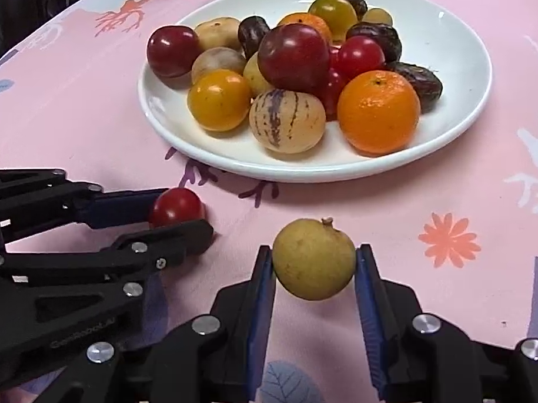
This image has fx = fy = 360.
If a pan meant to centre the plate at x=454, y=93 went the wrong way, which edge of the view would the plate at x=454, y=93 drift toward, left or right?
right

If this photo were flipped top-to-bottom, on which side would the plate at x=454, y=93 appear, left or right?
right

